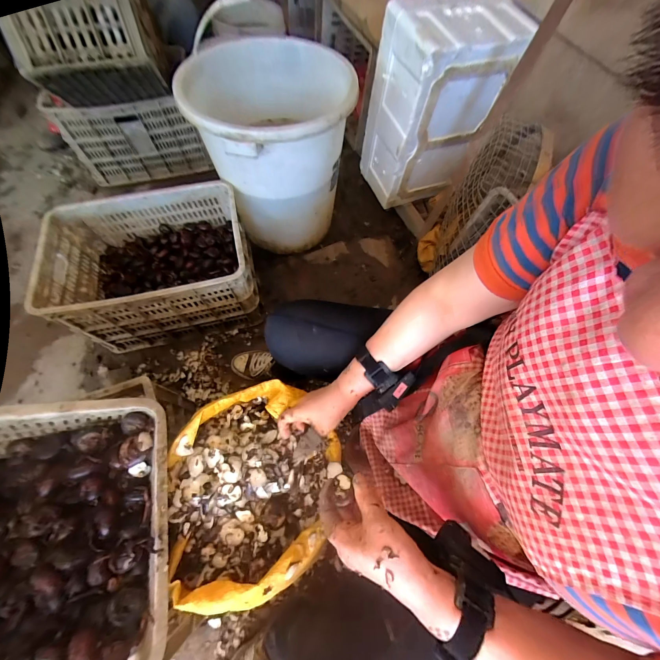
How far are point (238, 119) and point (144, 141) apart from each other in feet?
1.659

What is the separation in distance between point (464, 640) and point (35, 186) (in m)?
1.968

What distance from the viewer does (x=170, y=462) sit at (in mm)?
466

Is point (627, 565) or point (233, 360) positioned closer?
point (627, 565)

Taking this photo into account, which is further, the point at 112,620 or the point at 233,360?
the point at 233,360

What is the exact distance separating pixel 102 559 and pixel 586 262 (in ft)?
2.116

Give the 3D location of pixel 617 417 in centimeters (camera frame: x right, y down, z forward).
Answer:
(17.5, 5.3, 17.5)

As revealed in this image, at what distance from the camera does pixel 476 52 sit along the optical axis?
0.740 metres

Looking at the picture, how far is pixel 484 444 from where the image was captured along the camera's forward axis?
0.990 feet

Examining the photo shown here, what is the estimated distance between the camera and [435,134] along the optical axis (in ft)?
2.919

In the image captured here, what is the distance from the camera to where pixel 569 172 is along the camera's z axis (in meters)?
0.223

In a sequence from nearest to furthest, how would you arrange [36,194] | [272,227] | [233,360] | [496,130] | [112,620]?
[112,620] < [496,130] < [233,360] < [272,227] < [36,194]

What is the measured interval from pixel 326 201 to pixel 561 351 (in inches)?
35.39

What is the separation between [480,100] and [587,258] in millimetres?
934

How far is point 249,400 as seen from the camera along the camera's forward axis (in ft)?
1.808

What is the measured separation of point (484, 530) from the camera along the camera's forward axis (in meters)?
0.332

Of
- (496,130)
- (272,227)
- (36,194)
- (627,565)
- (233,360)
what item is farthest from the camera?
(36,194)

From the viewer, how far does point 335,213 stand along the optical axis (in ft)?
4.013

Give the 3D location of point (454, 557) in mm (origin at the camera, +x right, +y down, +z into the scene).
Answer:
(134, 245, 309)

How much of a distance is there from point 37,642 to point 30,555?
0.101 meters

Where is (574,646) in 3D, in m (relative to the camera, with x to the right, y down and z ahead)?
(0.207, 0.267, 0.242)

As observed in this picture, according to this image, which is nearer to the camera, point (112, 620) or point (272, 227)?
point (112, 620)

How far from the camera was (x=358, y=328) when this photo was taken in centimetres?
47.3
